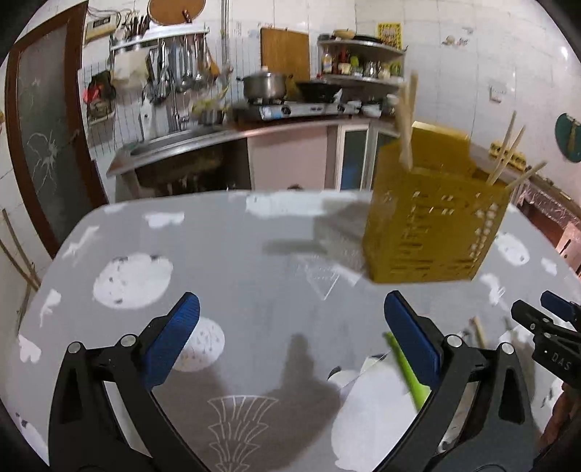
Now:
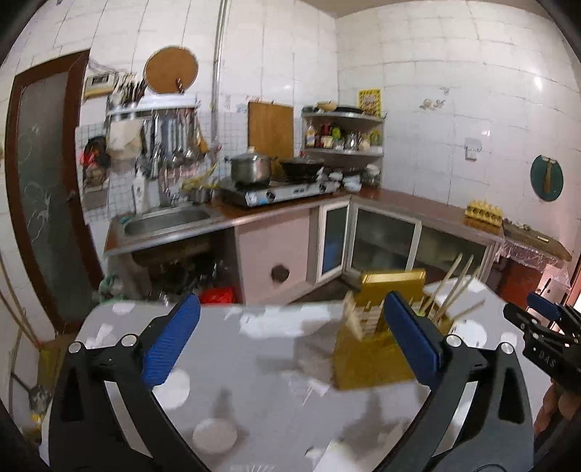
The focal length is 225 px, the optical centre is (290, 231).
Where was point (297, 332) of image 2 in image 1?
[317, 212]
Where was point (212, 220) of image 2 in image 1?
[223, 132]
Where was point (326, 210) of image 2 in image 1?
[345, 131]
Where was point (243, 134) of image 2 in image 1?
[256, 58]
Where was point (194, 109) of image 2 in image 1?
[203, 35]
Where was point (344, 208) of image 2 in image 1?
[363, 131]
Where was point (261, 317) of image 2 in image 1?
[272, 196]
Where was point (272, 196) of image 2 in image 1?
[288, 112]
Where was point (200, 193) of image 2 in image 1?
[211, 114]
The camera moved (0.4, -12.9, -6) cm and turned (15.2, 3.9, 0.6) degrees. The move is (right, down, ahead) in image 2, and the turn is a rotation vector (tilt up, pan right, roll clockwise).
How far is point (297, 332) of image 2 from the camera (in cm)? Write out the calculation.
Match in image 1: (317, 212)
Lens distortion: too large to triangulate
Depth ≈ 39.0 cm
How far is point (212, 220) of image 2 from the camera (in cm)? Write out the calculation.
Match in image 1: (223, 132)
Lens distortion: too large to triangulate
Depth ≈ 100.1 cm
